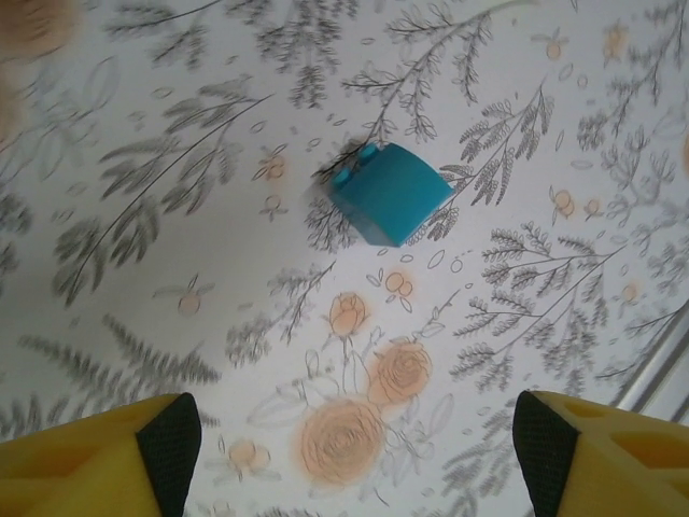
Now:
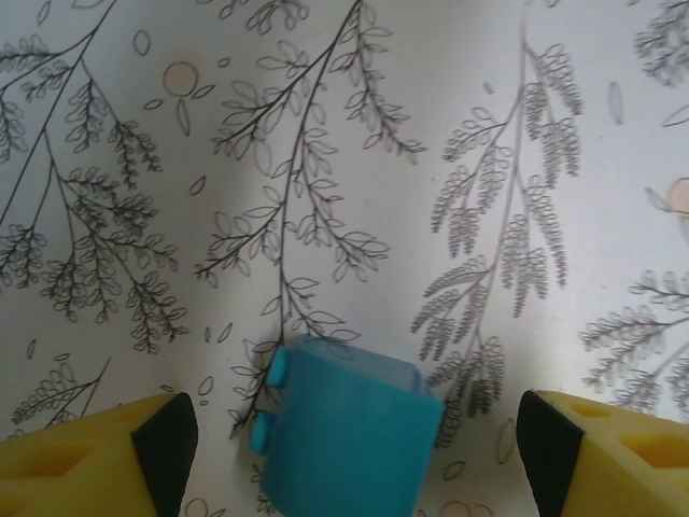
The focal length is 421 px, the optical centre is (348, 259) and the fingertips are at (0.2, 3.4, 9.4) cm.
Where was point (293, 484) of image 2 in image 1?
[368, 195]
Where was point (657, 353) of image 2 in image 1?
[516, 259]
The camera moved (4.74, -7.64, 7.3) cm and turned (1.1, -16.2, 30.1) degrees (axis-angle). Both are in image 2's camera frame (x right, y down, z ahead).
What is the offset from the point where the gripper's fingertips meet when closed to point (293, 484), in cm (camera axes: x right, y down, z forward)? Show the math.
Match in image 1: (368, 195)
Lens distortion: small
With the camera's turn undone = (368, 195) rotated by (-1.1, 16.2, -30.1) degrees = (451, 167)
Disparity in y = 167 − 484 = -317 px
Pixels from centre = 167 − 259 = -92 px
Depth = (focal length × move down − pixels from centre × move ahead) / disparity = (421 × (-7.64) − (-92) × 7.3) / (-317) = (-3216.44 − (-671.6)) / (-317) = -2544.84 / (-317) = 8.0 cm
Right of the camera = (x − centre x) × depth / focal length = (293 − 348) × 8.0 / 421 = -1.0 cm
Down from the camera = (y − centre y) × depth / focal length = (484 − 259) × 8.0 / 421 = 4.3 cm
Offset = (right, down, depth) − fingertips = (-1.0, 4.3, 8.0) − (0.2, 3.4, 9.4) = (-1.2, 0.9, -1.4) cm
Between the fingers? yes
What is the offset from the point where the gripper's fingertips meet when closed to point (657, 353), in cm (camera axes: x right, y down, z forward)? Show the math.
Match in image 1: (516, 259)
Lens distortion: small
With the camera's turn undone = (516, 259) rotated by (-1.1, 16.2, -30.1) degrees = (643, 135)
Disparity in y = 135 − 353 = -218 px
Pixels from centre = 135 − 259 = -124 px
Depth = (focal length × move down − pixels from centre × move ahead) / disparity = (421 × (-7.64) − (-124) × 7.3) / (-218) = (-3216.44 − (-905.2)) / (-218) = -2311.24 / (-218) = 10.6 cm
Right of the camera = (x − centre x) × depth / focal length = (657 − 348) × 10.6 / 421 = 7.8 cm
Down from the camera = (y − centre y) × depth / focal length = (353 − 259) × 10.6 / 421 = 2.4 cm
Offset = (right, down, depth) − fingertips = (7.8, 2.4, 10.6) − (0.2, 3.4, 9.4) = (7.6, -1.0, 1.2) cm
Between the fingers? no
